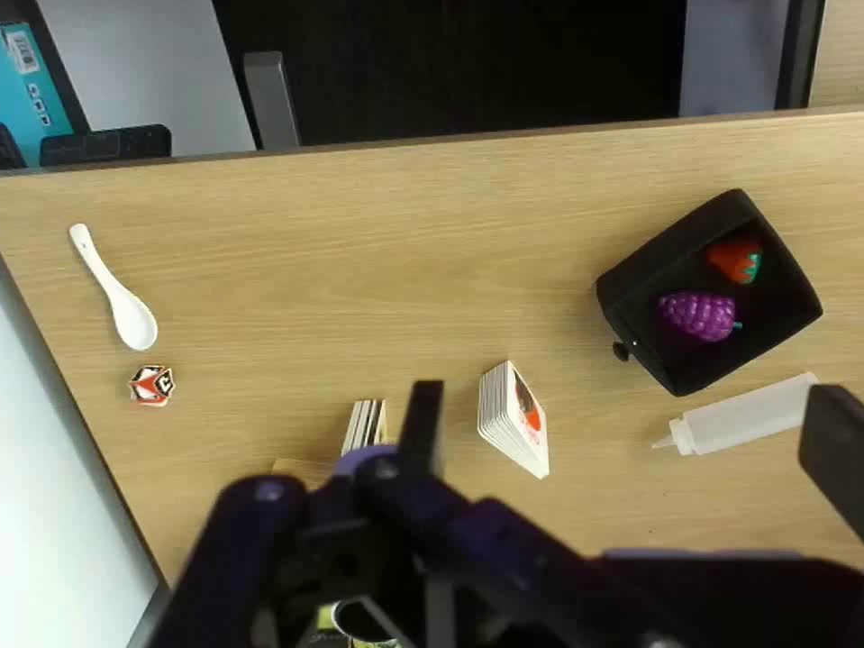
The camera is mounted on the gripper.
(1) How wide should I open the fingers to get around the purple fruit @ (703, 313) in mm? Answer in a sentence.
Solution: It measures about 45 millimetres.
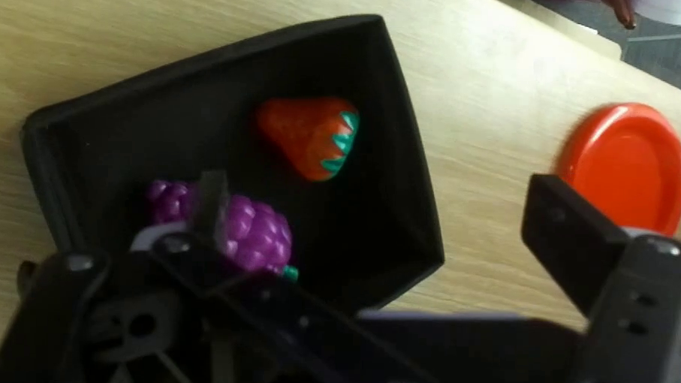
(2) How wide should I open the fingers to get around the strawberry @ (311, 125) in mm? Answer in a sentence.
Solution: It measures about 44 millimetres.
